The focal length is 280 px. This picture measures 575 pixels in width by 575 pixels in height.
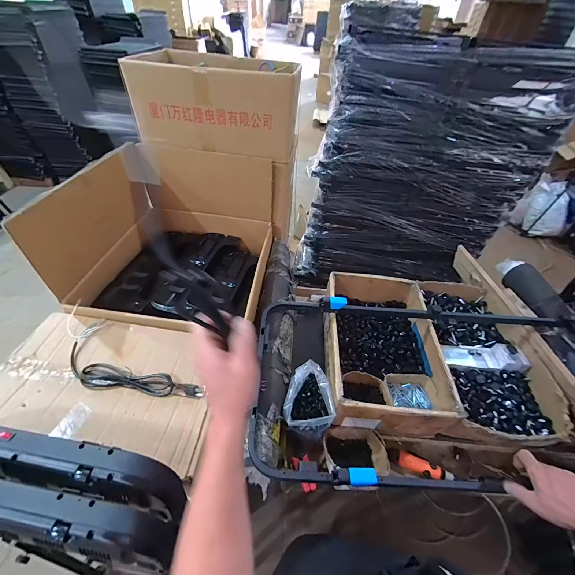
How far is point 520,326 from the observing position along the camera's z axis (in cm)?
97.0

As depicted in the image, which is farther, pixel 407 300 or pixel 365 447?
pixel 407 300

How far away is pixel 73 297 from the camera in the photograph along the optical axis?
808mm

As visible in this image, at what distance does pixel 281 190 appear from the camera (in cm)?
111.5

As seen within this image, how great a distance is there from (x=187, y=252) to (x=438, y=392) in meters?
1.016

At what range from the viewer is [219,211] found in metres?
1.173

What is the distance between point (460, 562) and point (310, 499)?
0.661 meters

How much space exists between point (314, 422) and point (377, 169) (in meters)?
1.337

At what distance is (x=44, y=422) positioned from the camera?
23.19 inches

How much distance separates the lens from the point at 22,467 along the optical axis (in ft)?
1.402

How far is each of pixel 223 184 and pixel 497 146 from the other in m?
1.331

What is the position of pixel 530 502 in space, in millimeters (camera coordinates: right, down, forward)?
(433, 382, 497)

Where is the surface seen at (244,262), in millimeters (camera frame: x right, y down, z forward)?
(-182, -103, 1149)

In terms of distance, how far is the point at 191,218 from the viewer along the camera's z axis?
3.905 ft

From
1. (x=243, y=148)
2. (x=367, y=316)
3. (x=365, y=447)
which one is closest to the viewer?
(x=365, y=447)

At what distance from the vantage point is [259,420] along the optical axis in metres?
0.670

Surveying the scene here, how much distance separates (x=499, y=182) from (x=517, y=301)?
732mm

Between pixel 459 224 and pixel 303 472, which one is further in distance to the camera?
pixel 459 224

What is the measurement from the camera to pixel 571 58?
132.2 centimetres

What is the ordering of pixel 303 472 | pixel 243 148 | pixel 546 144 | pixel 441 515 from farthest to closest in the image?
1. pixel 546 144
2. pixel 441 515
3. pixel 243 148
4. pixel 303 472

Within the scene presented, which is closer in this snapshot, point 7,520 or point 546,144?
point 7,520

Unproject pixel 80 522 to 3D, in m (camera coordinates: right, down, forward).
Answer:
(-0.293, 0.331, 0.382)

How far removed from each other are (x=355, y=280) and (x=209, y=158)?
2.413 ft
